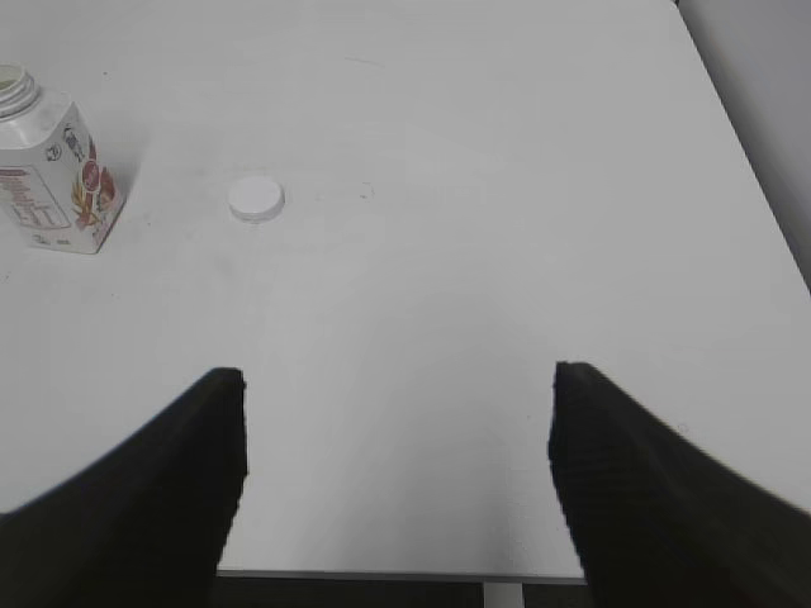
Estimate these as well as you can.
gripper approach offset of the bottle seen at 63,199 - 28.7 cm.
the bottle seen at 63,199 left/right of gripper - Left.
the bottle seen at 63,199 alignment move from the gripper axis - Left: 20.8 cm and down: 4.3 cm.
